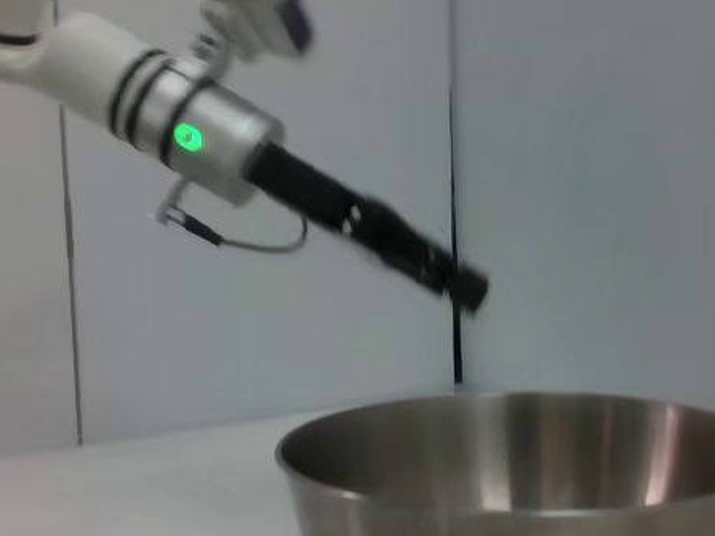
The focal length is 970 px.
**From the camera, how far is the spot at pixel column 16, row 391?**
84.8 centimetres

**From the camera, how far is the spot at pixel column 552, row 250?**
90.4 centimetres

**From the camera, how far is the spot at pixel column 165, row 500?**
69.0 centimetres

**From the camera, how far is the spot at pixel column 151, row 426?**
90.6 centimetres

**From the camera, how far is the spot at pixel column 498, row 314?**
99.5 centimetres

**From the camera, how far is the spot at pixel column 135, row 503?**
68.4 centimetres

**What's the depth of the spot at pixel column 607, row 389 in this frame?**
85.5 centimetres

